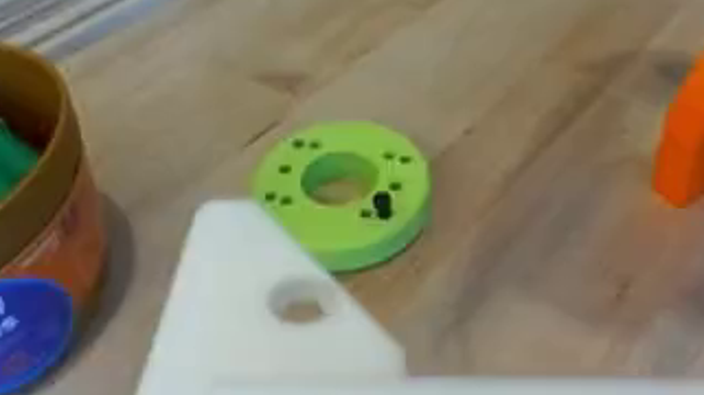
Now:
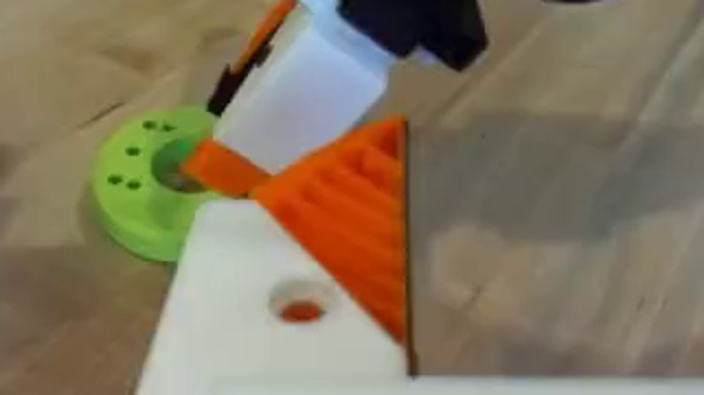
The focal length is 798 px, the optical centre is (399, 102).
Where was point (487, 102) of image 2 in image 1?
[628, 94]
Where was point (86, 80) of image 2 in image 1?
[243, 105]
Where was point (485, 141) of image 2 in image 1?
[627, 135]
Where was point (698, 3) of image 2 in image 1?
out of view
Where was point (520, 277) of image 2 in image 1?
[669, 272]
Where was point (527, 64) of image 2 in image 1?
[670, 52]
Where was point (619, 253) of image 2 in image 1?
out of view
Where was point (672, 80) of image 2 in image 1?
out of view
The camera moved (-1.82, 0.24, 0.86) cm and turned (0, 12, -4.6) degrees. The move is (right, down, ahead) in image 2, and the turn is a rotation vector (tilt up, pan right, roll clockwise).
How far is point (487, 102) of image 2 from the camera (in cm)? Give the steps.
In image 1: (628, 94)
Lens distortion: small
With the camera's turn undone = (628, 94) rotated by (0, -12, 4.6) degrees = (455, 105)
Parallax in x = 455 − 487 = -32 px
Pixels from centre = 455 − 399 = 56 px
Depth = (focal length × move right − pixels from centre × move ahead) / parallax = (798 × (-1.82) − 56 × 0.86) / (-32) = (-1452.36 − 48.16) / (-32) = -1500.52 / (-32) = 46.9 cm
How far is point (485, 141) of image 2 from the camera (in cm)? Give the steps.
In image 1: (627, 135)
Lens distortion: small
With the camera's turn undone = (627, 135) rotated by (0, -12, 4.6) degrees = (451, 145)
Parallax in x = 451 − 485 = -34 px
Pixels from centre = 451 − 399 = 52 px
Depth = (focal length × move right − pixels from centre × move ahead) / parallax = (798 × (-1.82) − 52 × 0.86) / (-34) = (-1452.36 − 44.72) / (-34) = -1497.08 / (-34) = 44.0 cm
